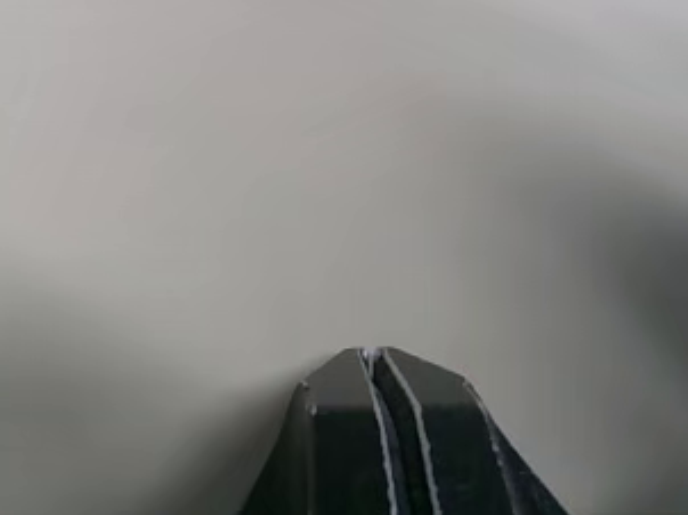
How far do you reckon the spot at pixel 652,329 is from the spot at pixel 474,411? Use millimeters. roughly 47 mm
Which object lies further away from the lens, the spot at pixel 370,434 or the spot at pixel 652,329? the spot at pixel 652,329
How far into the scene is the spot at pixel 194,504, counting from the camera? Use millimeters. roughly 87 mm
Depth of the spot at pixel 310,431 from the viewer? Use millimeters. roughly 72 mm
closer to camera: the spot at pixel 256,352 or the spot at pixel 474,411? the spot at pixel 474,411
